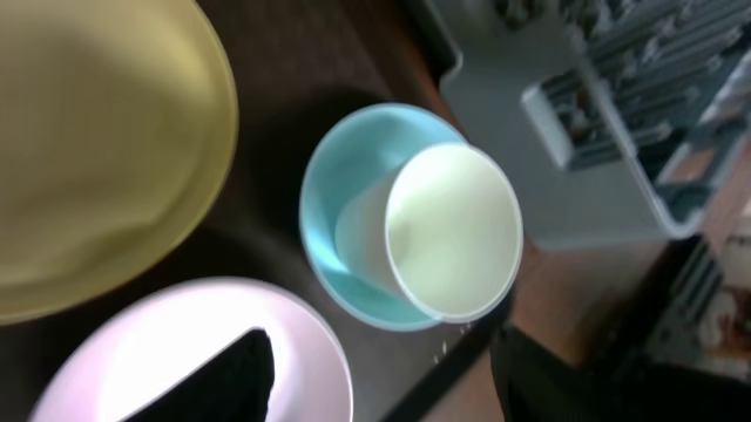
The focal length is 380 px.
- Q: Based on the wrist camera image, which vertical direction must the end effector shift to point directly at the yellow plate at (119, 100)?
= up
- For alignment with the white bowl at (166, 335), would you move the gripper left or right?
= left
- Lateral offset direction of the yellow plate relative to the TCP: left or right?
= left
- would 0.1m of forward travel leave the gripper short of the white bowl at (166, 335)
Return a boolean.
= false
- How far ahead of the fingertips, in the direction they point, is the yellow plate? Use m. Just the number.
= 0.121
